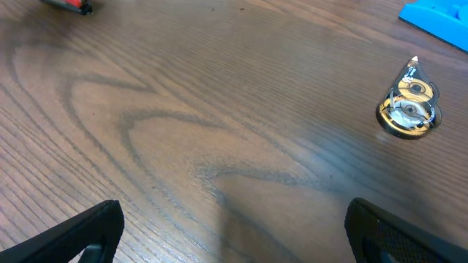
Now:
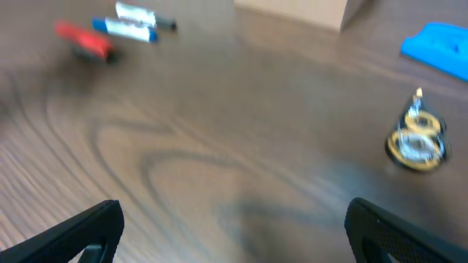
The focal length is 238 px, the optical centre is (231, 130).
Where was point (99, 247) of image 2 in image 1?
on the gripper
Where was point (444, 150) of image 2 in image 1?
[434, 118]
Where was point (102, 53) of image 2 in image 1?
[75, 1]
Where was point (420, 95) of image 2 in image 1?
[416, 62]
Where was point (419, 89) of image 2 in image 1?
[415, 56]
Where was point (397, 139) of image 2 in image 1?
[389, 105]
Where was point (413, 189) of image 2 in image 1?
[400, 154]
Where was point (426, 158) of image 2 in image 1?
[416, 124]
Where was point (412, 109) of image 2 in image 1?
[406, 76]
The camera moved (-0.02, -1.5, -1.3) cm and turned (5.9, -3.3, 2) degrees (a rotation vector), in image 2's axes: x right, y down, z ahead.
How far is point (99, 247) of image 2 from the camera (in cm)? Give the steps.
Same point in image 1: it moves with the camera, so can't triangulate
Estimated depth ≈ 8.4 cm
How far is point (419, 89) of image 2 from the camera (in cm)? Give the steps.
Same point in image 1: (415, 56)
Lens distortion: small
With the camera's turn undone = (415, 56) rotated by (-5.9, 3.3, -2) degrees = (430, 73)
Parallax in y = 73 - 89 = -16 px
Pixels from centre = 73 - 130 = -57 px
Depth = (focal length · move down - pixels from centre · move ahead) / parallax = (238 · (-1.5) - (-57) · (-1.3)) / (-16) = (-357 - 74.1) / (-16) = -431.1 / (-16) = 26.9 cm
